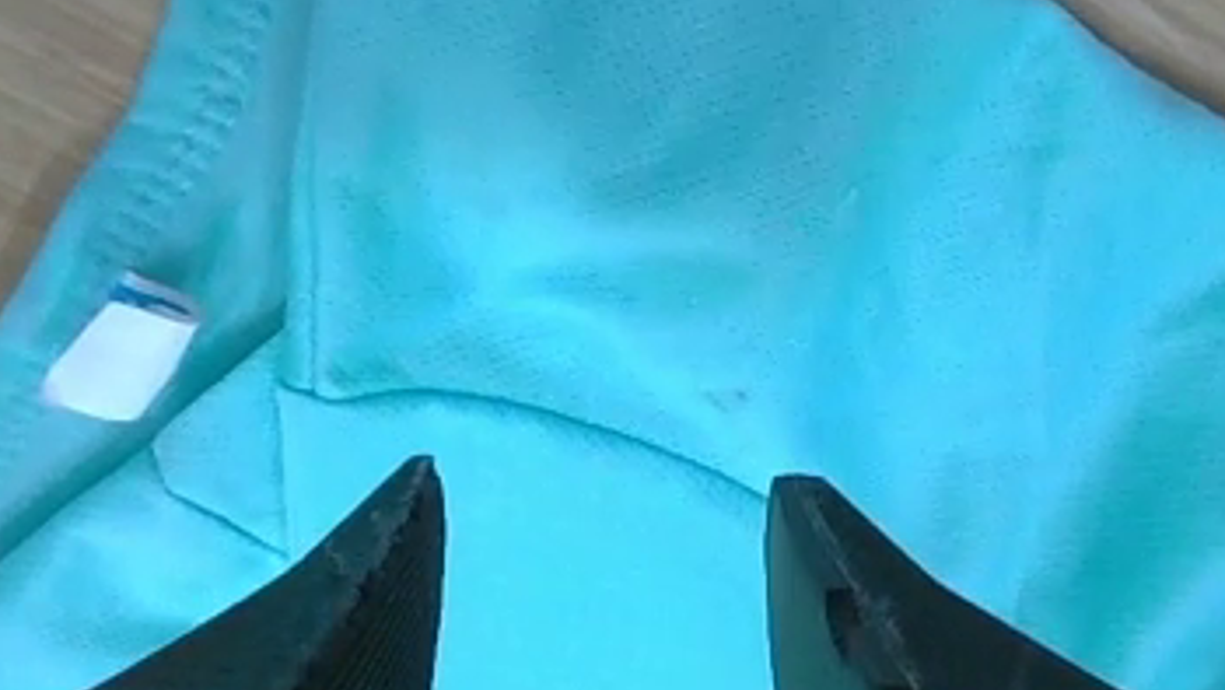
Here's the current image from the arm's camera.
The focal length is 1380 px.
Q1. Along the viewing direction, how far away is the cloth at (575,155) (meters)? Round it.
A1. The camera is 0.19 m from the cloth at (575,155).

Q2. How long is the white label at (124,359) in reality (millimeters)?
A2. Around 22 mm long.

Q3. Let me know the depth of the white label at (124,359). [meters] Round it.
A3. Around 0.19 m.

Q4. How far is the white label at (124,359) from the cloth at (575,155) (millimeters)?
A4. Around 68 mm.

